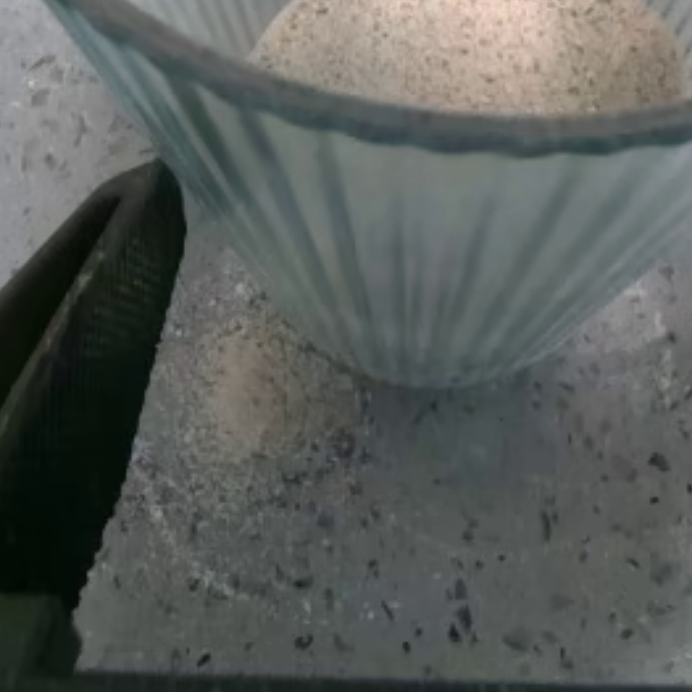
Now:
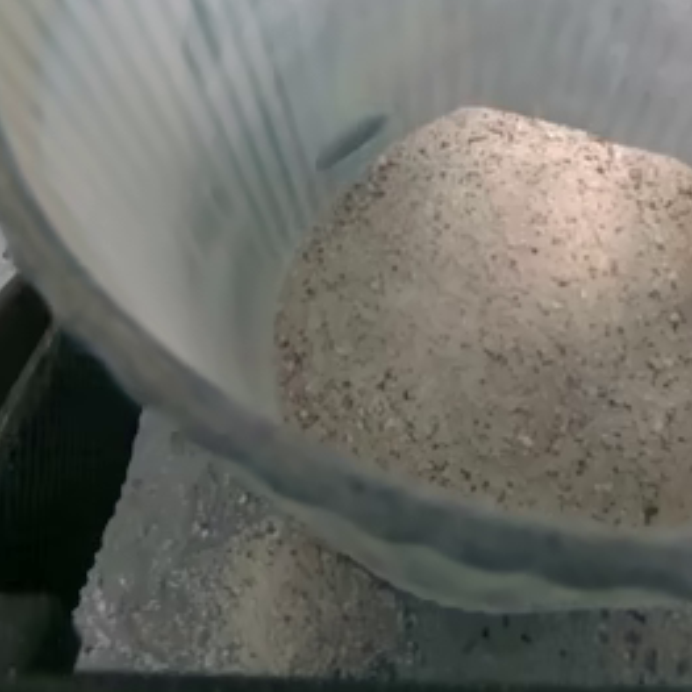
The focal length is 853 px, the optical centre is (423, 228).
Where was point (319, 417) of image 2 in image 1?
hidden
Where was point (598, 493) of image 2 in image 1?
hidden
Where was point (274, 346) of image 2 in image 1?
hidden
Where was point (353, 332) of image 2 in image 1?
hidden
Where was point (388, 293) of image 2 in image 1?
hidden
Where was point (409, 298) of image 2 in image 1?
hidden
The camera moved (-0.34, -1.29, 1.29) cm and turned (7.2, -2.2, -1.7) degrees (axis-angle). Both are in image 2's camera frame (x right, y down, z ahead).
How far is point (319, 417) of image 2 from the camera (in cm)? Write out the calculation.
Same point in image 1: hidden, so can't triangulate
Estimated depth ≈ 14.3 cm
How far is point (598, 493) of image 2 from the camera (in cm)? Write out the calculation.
Same point in image 1: hidden, so can't triangulate
Estimated depth ≈ 13.7 cm
